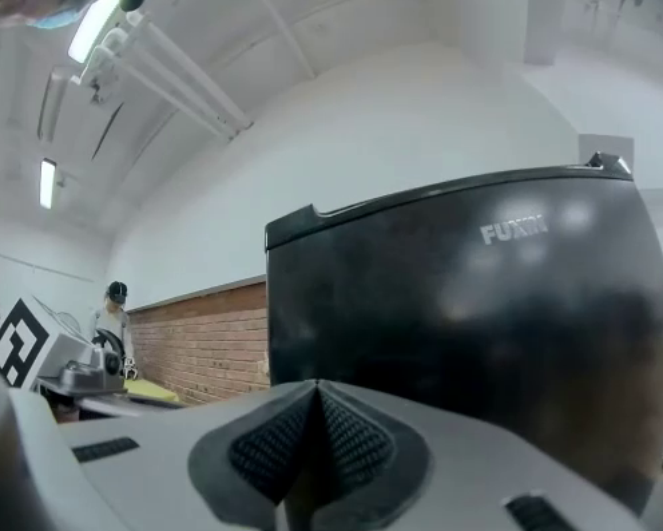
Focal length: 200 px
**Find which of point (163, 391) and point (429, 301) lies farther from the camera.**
point (163, 391)

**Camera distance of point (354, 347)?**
0.13 m

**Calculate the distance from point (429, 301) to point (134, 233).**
3.59 m

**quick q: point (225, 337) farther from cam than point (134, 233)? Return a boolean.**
false

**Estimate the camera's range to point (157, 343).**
1.48 m

